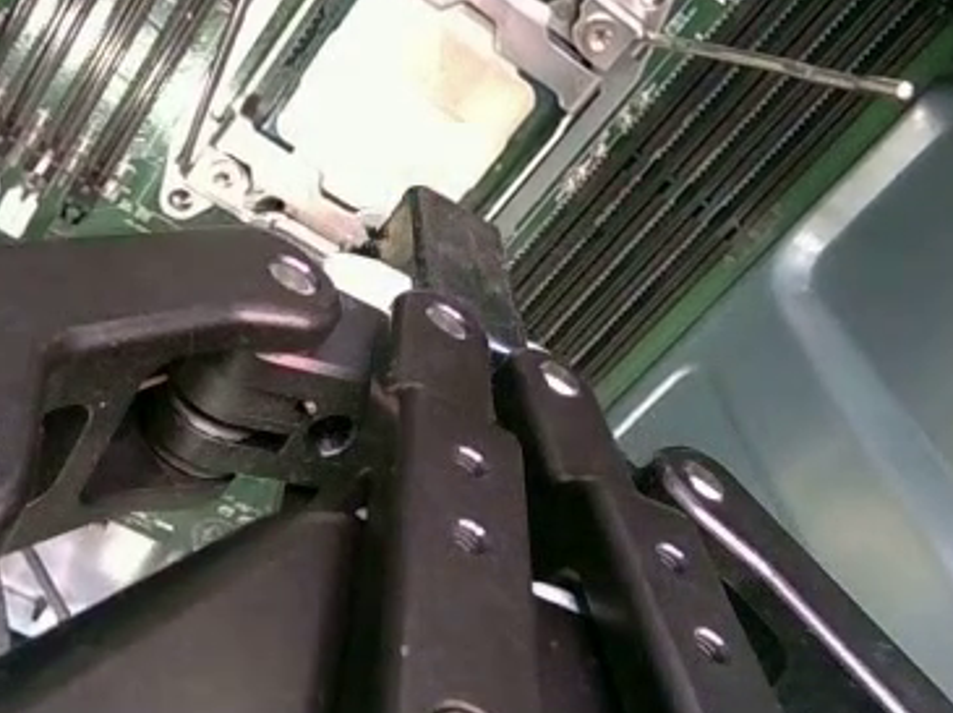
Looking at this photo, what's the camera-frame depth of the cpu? Somewhere near 21.2 centimeters.
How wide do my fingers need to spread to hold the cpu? I'd put it at 4.3 centimeters.
